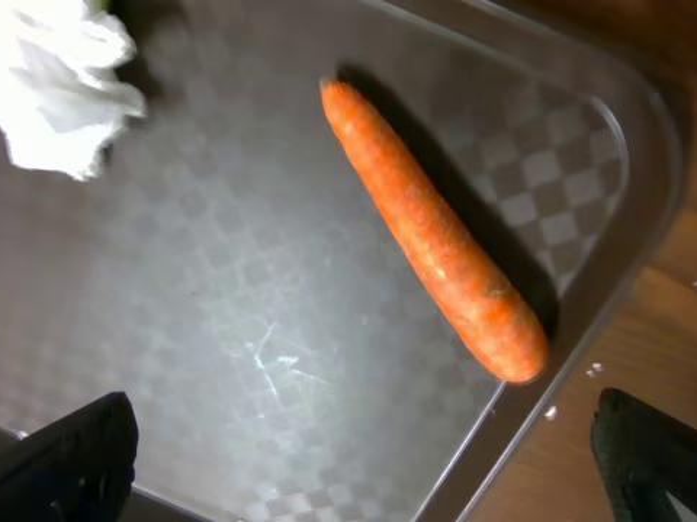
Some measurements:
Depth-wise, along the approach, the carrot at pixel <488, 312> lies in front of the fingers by 7.8 centimeters.
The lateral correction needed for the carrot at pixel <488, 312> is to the right.
